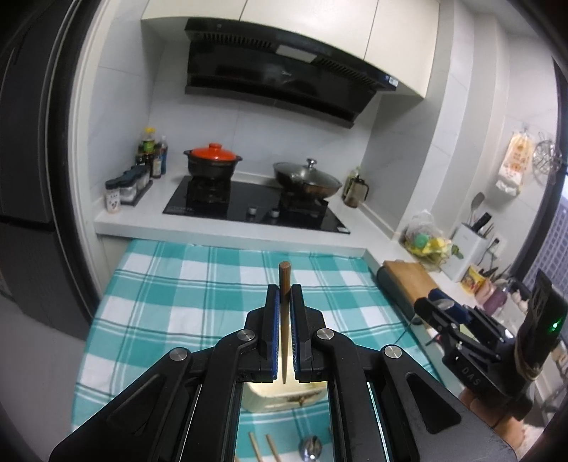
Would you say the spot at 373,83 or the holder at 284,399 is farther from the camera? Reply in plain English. The farther one is the spot at 373,83.
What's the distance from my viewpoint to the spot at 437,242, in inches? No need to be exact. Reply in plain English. Roughly 30 inches.
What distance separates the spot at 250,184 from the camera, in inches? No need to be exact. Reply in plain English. Looks like 44 inches.
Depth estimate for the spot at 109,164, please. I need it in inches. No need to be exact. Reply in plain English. Estimated at 23 inches.
